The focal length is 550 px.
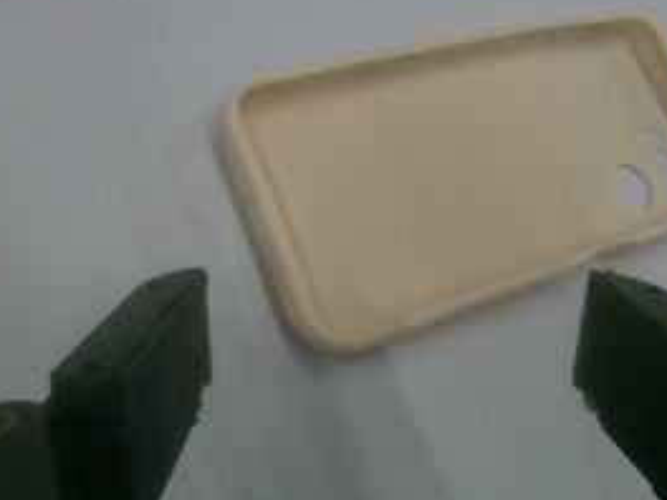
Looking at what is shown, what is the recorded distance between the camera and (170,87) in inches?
6.30

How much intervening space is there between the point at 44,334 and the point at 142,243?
3.2cm

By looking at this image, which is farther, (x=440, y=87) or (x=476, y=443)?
(x=440, y=87)

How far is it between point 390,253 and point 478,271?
28 millimetres

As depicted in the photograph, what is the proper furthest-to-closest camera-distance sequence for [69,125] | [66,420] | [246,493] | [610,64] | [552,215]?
[610,64], [552,215], [69,125], [246,493], [66,420]

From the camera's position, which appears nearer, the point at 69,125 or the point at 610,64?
the point at 69,125

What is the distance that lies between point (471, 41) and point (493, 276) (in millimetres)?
81

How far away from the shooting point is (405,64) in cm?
18.2

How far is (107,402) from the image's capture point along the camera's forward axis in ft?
0.21

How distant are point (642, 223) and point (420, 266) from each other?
0.09 m

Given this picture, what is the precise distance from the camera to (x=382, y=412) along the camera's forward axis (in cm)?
14.3

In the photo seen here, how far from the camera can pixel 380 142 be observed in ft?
0.56

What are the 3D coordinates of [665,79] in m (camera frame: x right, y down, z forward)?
(0.127, -0.065, 0.208)

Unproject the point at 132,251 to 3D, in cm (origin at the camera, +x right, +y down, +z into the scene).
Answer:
(-5.2, 0.0, 14.2)

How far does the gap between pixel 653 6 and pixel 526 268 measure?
0.14 metres

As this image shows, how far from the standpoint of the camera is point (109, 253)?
0.459ft

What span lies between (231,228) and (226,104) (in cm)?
3.5

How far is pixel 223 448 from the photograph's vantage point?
0.429 ft

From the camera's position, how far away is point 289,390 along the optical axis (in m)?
0.14

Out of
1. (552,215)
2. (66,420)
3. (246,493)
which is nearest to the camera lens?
(66,420)

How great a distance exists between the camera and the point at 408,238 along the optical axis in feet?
0.53

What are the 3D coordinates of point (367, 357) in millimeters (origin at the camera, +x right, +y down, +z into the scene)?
(9, 29, 147)
